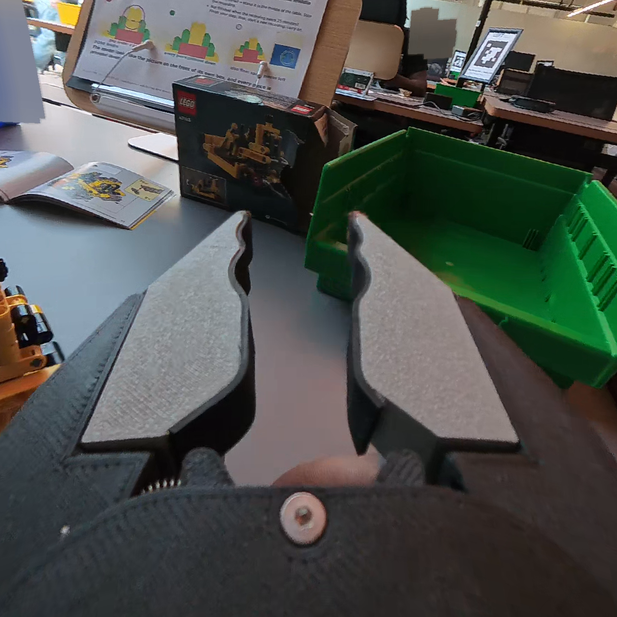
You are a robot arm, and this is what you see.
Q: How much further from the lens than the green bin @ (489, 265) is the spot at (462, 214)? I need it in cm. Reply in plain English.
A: Approximately 7.5 cm.
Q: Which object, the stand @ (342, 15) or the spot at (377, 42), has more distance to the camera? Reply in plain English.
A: It's the spot at (377, 42).
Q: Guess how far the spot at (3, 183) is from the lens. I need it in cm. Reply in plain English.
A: Its depth is about 33.8 cm.
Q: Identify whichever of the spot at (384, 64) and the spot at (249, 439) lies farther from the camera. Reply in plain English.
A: The spot at (384, 64) is the farther one.
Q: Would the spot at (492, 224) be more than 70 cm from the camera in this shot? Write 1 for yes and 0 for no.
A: 0
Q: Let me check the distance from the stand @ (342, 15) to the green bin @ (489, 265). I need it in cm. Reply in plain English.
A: approx 31.9 cm
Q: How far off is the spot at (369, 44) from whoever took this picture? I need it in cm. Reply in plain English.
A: The depth is 147.4 cm.
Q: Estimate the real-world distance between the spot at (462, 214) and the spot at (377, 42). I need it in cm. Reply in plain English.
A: approx 138.6 cm
